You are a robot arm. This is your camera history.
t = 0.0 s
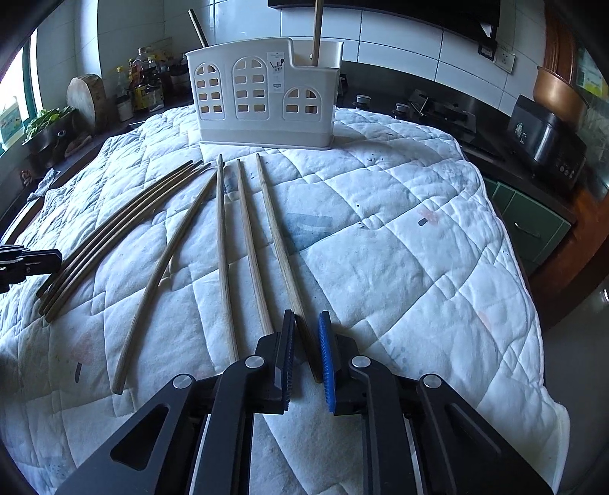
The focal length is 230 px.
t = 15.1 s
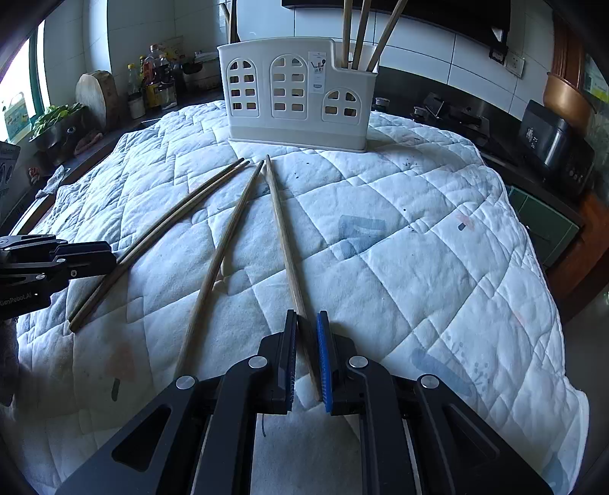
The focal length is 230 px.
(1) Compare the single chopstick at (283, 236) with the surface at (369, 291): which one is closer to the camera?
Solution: The surface at (369, 291) sits closer.
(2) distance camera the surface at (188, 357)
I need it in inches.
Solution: Around 4.4 inches.
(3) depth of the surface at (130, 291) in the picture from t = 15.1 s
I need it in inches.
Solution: 5.4 inches or so.
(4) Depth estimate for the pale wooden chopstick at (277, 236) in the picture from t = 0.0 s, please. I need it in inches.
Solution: Looks like 6.6 inches.
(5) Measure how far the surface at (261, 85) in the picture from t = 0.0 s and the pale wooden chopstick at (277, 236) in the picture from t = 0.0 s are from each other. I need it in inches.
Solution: My estimate is 7.5 inches.
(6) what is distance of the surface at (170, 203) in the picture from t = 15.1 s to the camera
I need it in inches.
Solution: About 7.8 inches.
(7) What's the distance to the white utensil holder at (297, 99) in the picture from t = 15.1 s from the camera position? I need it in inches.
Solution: The camera is 9.0 inches from the white utensil holder at (297, 99) in the picture from t = 15.1 s.
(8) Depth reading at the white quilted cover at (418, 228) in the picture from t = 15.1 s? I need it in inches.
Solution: 7.2 inches.
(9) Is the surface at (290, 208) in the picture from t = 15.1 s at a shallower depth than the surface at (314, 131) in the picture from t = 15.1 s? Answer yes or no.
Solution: yes
